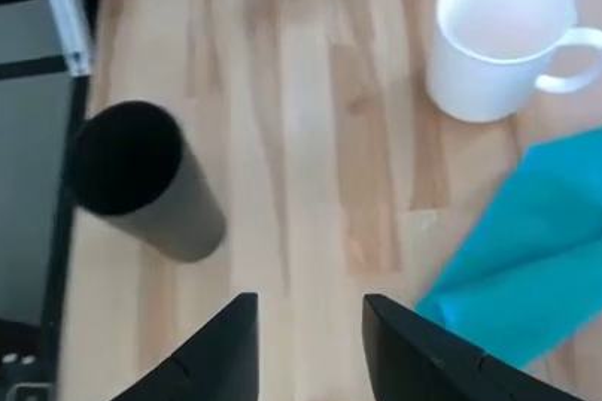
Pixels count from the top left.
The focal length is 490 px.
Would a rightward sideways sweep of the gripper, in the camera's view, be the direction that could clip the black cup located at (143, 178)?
no
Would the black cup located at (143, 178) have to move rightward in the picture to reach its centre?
yes
